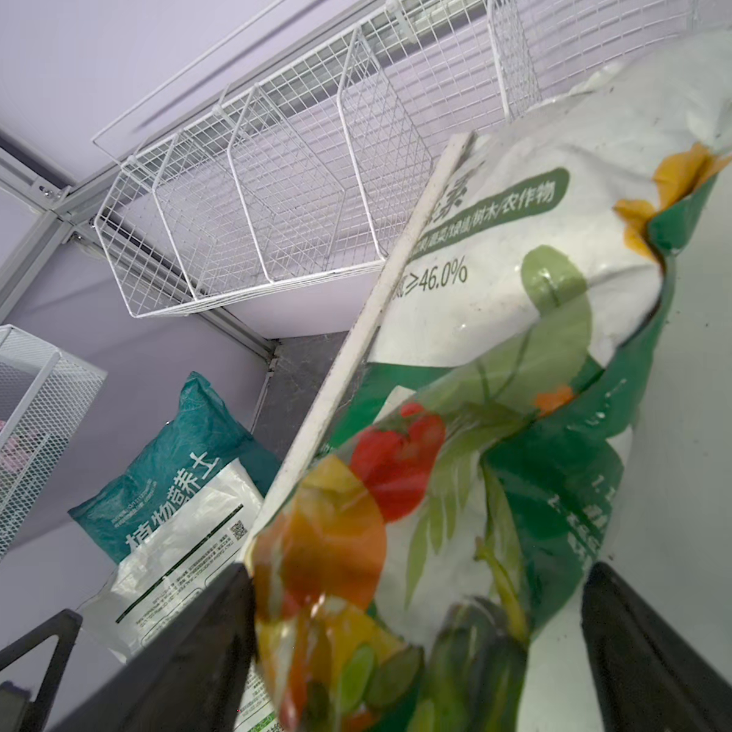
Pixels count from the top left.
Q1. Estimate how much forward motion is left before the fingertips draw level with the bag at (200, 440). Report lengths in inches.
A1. I'd say 11.3 in.

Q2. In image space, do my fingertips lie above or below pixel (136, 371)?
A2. The fingertips appear below pixel (136, 371) in the picture.

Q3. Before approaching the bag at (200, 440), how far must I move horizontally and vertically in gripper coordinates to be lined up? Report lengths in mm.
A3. Move 229 mm to the left and 182 mm down.

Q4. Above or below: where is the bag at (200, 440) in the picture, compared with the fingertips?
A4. In the picture, the bag at (200, 440) is above the fingertips.

